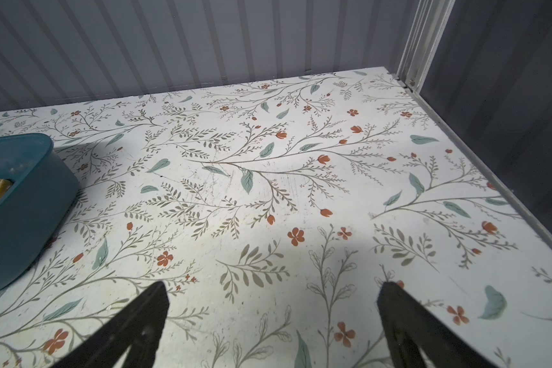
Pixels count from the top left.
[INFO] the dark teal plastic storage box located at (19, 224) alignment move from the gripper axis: left by 237 mm, then down by 41 mm
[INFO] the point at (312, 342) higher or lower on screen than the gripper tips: lower
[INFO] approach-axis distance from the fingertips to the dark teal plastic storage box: 92 mm
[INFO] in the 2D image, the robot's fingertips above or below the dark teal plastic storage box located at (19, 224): below
